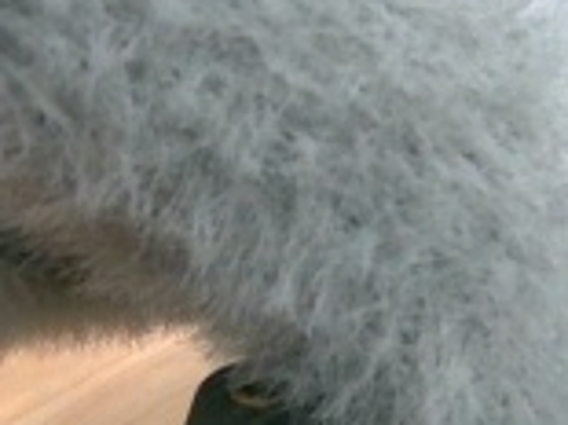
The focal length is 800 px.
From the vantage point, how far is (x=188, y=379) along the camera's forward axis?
0.931ft

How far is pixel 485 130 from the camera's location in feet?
0.200

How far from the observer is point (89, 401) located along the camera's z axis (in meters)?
0.274

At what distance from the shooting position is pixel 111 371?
28.1 cm

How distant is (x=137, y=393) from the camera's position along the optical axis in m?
0.278

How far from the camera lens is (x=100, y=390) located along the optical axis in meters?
0.276
